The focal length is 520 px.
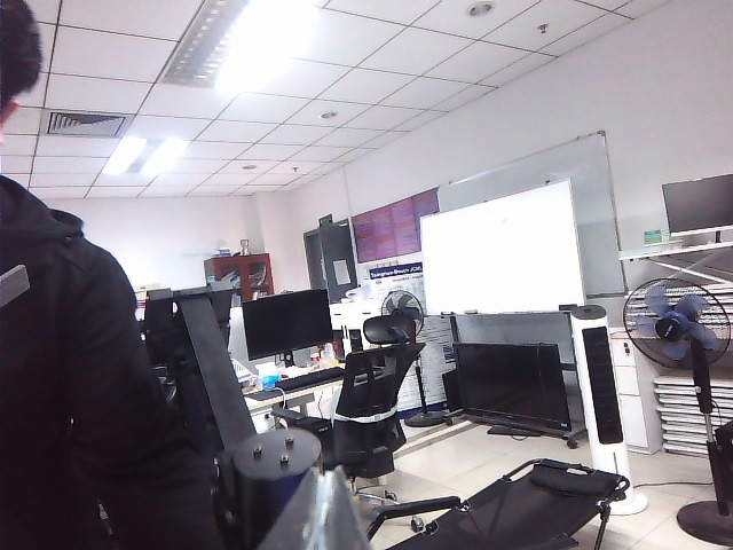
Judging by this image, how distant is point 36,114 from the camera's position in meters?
3.390

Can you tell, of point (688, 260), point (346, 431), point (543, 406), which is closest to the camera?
point (346, 431)

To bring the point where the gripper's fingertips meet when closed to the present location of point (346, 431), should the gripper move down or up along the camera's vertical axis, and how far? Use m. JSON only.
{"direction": "down", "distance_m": 0.741}

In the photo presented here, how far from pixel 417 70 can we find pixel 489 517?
287.9 centimetres

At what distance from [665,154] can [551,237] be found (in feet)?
2.760

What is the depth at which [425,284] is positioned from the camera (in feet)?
15.255

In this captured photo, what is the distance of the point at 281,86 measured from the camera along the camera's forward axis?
11.735ft

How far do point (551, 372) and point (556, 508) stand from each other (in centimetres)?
141.5

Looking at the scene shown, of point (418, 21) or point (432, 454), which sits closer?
point (418, 21)

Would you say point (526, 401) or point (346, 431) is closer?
point (346, 431)

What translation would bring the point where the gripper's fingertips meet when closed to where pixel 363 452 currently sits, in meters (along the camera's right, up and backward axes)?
(-0.037, -0.818, -2.402)

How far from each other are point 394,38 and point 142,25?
140.5 centimetres

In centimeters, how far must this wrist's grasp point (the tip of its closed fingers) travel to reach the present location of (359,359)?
262.6

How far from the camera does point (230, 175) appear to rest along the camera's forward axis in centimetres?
533.8

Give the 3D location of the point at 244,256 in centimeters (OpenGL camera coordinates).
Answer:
(-145.5, 19.4, -588.5)

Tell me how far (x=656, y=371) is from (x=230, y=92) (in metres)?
3.231

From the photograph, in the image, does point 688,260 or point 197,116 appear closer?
point 688,260

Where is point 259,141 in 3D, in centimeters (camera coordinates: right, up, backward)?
(-99.3, 114.8, -455.0)

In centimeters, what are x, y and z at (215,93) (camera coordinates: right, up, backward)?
(-105.3, 120.3, -349.8)

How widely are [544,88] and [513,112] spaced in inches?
12.00

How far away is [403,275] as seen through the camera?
5059 millimetres

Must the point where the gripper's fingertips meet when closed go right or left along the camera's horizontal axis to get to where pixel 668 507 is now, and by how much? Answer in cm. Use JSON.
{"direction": "right", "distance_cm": 136.3}

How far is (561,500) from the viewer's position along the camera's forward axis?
6.834 ft

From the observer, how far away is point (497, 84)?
13.449 feet

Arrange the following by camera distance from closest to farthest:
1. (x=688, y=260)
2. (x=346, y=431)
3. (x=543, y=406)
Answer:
(x=346, y=431)
(x=688, y=260)
(x=543, y=406)

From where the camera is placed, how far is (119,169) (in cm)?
464.0

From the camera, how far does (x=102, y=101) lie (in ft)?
11.078
